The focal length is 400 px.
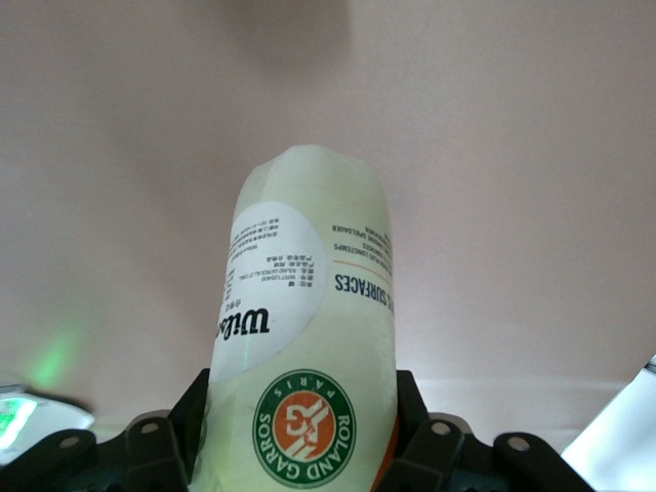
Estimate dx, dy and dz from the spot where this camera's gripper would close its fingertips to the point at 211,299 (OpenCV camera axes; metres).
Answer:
(-0.130, -0.004, 0.303)

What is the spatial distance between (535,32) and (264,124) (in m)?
0.188

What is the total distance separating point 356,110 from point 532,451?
9.52 inches

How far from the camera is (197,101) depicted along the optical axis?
0.284m

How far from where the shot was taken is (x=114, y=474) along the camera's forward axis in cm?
10.3

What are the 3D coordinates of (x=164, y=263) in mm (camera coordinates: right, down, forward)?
(-177, 14, 421)

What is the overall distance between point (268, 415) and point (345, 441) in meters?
0.022

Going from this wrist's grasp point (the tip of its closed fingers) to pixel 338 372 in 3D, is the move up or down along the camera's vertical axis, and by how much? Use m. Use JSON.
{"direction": "up", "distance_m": 0.027}

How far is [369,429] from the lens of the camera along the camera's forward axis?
0.368 feet

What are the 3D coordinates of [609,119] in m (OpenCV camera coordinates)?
(0.199, -0.094, 0.281)

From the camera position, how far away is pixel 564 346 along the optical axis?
0.517 metres

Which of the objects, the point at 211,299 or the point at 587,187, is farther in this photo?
the point at 211,299

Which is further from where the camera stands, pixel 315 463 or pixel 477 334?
pixel 477 334

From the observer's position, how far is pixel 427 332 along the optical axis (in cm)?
50.4

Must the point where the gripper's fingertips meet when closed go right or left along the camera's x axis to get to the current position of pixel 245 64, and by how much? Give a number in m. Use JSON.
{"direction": "left", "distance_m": 0.047}

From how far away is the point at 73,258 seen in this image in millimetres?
421

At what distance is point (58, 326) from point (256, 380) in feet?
1.780

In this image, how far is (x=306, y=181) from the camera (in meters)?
0.146

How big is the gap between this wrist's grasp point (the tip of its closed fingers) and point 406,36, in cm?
22.1

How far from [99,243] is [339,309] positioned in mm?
367

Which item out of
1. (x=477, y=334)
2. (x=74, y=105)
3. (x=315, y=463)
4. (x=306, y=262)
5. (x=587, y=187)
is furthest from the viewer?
(x=477, y=334)

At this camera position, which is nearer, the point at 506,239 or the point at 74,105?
the point at 74,105

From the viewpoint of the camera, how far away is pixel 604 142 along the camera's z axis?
11.63 inches

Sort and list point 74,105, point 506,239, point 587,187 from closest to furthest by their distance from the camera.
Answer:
1. point 74,105
2. point 587,187
3. point 506,239

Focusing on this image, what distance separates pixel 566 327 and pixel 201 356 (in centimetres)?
48.9

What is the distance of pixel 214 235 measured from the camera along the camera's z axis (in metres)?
0.386

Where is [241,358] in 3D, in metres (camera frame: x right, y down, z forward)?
(-0.027, 0.032, 0.117)
